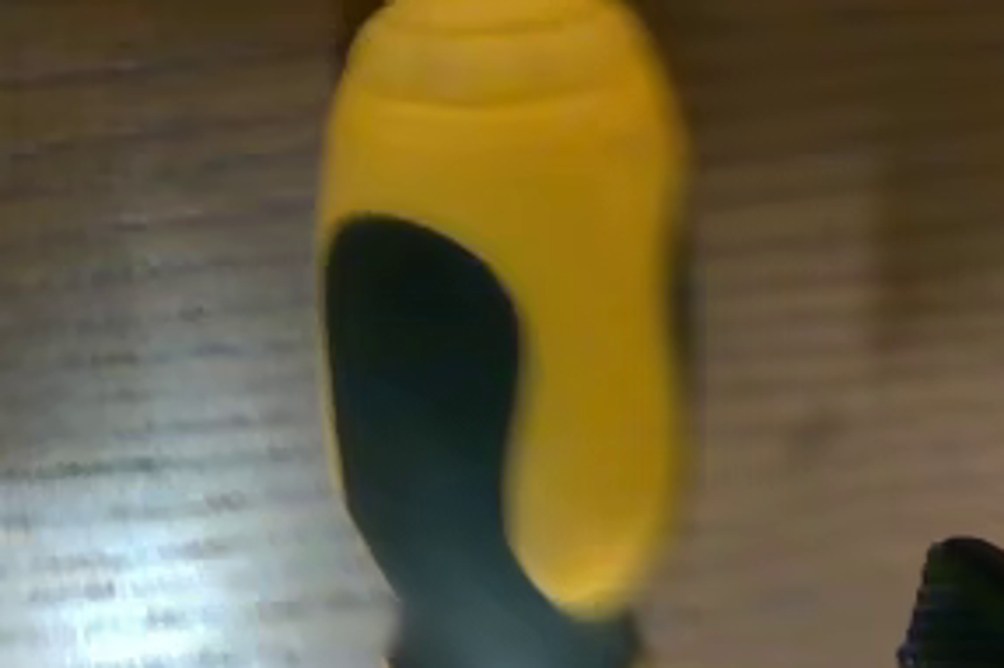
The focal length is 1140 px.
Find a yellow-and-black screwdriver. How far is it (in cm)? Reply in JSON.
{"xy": [505, 152], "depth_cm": 7.5}
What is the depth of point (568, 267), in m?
0.076
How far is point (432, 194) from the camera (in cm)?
7.7
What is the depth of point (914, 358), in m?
0.115
